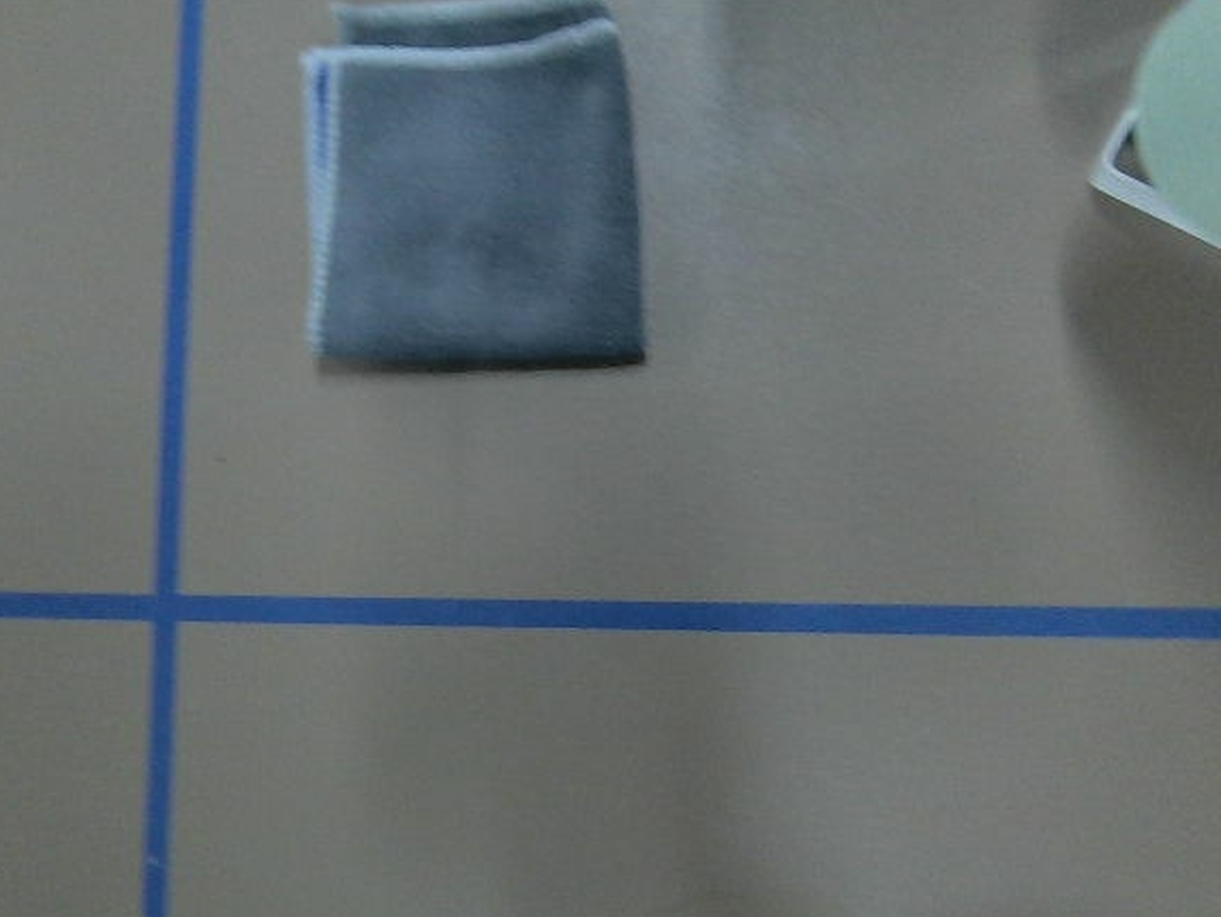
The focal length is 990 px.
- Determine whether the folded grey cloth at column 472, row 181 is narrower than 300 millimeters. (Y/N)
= Y.
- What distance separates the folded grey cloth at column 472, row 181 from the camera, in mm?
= 400
